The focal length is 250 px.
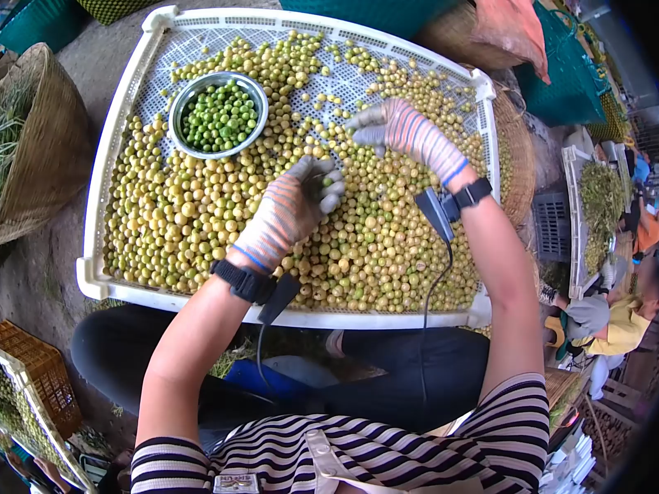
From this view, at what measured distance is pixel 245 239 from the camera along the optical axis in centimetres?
27.2

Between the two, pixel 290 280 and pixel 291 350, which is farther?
pixel 291 350

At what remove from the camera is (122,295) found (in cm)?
30.2

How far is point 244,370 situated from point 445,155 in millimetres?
542

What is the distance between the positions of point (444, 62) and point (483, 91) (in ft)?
0.427

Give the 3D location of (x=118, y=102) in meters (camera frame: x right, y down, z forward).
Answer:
(-0.366, -0.262, 0.277)

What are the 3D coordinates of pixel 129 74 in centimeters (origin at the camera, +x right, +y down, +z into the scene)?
(-36.1, -32.7, 27.5)

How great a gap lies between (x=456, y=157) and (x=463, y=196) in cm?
4.7

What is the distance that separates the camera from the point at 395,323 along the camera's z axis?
0.416 meters

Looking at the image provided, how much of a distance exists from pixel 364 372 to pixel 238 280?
2.357ft

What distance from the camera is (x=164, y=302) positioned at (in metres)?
0.323

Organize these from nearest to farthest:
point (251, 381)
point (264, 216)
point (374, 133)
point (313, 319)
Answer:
point (264, 216), point (374, 133), point (313, 319), point (251, 381)

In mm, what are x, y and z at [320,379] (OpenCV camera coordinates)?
(-15, 309, 534)

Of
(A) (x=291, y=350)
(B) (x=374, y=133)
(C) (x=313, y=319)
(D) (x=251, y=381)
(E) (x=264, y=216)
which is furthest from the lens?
(A) (x=291, y=350)

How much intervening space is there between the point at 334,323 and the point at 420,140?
11.76 inches

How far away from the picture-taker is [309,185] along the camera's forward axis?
0.348 meters

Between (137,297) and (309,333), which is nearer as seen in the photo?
(137,297)

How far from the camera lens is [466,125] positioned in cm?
49.2

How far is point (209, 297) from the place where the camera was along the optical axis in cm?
24.5

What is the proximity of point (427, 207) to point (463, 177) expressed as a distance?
0.061 metres

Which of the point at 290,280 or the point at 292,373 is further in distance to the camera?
the point at 292,373

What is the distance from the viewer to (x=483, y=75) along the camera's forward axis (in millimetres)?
433

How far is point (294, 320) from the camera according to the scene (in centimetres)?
38.0
